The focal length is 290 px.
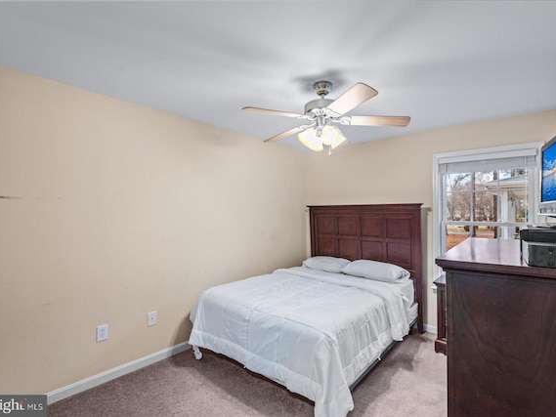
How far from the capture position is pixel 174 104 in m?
2.68

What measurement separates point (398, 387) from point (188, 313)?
205cm

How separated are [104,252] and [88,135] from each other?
0.96 m

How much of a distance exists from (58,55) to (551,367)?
2.76 meters

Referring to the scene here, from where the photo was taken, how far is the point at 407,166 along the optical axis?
3.56 meters

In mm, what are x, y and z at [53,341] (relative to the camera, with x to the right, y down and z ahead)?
(-1638, 972, 2239)

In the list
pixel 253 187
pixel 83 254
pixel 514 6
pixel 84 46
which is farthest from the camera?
pixel 253 187

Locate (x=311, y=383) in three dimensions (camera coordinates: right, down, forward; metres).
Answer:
(0.22, 1.12, 1.87)

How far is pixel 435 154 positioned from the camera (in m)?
3.35

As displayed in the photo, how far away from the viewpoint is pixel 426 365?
8.48 feet

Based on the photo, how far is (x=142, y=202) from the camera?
108 inches

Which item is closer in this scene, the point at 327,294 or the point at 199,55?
the point at 199,55

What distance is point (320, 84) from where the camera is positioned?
2.14 m

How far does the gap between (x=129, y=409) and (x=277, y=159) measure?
306 cm

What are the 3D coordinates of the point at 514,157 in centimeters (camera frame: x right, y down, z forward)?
(243, -52, 290)

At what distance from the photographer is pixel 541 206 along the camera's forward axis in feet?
3.66

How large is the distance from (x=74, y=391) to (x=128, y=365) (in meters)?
0.39

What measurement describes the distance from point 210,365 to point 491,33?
3.19 meters

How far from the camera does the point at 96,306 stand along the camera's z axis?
2457mm

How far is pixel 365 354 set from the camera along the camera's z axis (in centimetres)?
223

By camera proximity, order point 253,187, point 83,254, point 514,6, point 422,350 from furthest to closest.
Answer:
point 253,187 > point 422,350 > point 83,254 > point 514,6

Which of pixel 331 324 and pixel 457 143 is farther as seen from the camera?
pixel 457 143
